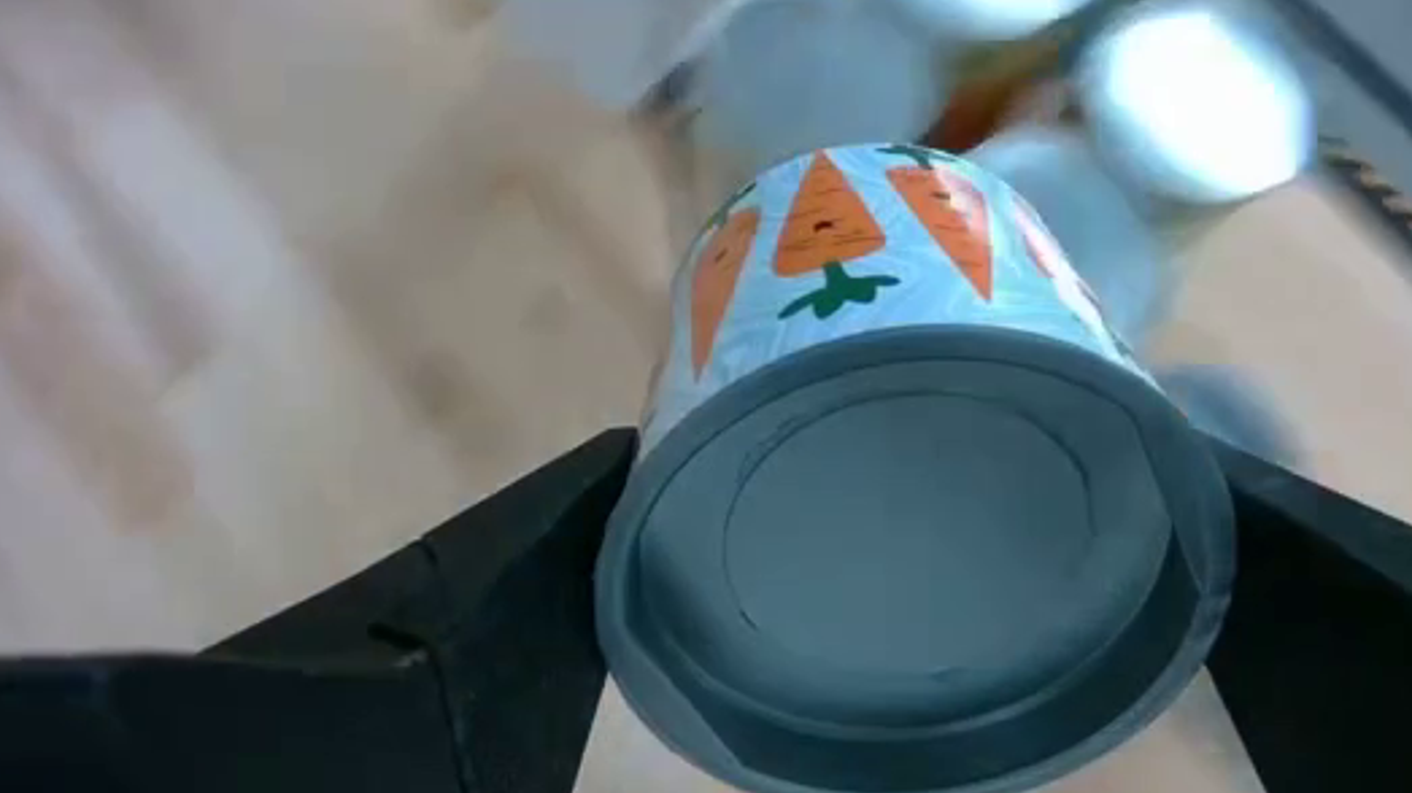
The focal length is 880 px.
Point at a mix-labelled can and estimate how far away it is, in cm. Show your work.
Location: (916, 562)
Endpoints: (646, 418), (1230, 575)
Apparent size = sqrt((1230 - 646)**2 + (575 - 418)**2) = 605 px
Physical size ~ 6.1 cm
Depth = focal length * physical size / apparent size = 880 * 6.1 / 605 = 8.9 cm
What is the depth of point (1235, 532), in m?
0.087
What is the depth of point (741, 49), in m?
0.245
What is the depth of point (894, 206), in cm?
10.1
